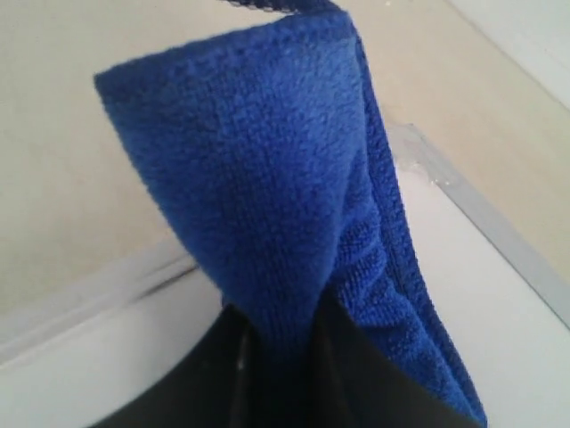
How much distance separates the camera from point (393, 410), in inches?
2.3in

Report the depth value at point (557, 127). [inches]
9.8in

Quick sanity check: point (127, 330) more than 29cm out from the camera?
No

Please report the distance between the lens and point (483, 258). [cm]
18.4cm

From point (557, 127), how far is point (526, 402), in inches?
6.3in

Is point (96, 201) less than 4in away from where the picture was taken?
No

